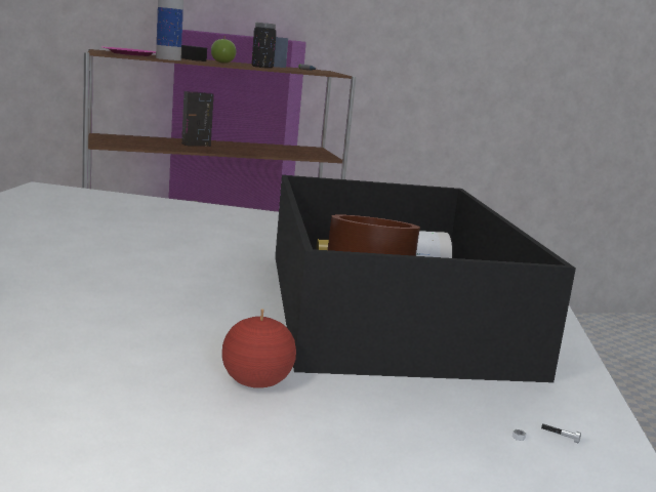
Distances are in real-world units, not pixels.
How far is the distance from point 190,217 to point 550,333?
0.69 metres

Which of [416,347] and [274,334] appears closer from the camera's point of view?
[274,334]

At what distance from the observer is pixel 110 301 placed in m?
0.84

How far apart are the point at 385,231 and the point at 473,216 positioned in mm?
304

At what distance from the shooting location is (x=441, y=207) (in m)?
1.08

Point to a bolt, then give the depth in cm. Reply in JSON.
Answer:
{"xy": [563, 433], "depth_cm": 63.6}

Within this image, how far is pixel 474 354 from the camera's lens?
0.73m

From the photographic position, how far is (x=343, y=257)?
0.69m

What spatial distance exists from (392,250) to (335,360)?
4.72 inches

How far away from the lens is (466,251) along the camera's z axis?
1.02m

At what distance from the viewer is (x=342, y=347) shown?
0.71 m

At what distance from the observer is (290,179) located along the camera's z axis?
1.04 meters

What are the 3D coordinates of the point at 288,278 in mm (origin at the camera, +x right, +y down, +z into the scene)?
(-44, 36, 835)

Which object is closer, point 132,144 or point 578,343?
point 578,343

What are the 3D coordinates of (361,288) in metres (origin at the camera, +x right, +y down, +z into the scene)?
(0.031, 0.039, 0.697)

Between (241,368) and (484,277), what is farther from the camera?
(484,277)

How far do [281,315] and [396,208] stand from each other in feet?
0.96

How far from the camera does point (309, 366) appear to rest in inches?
28.04
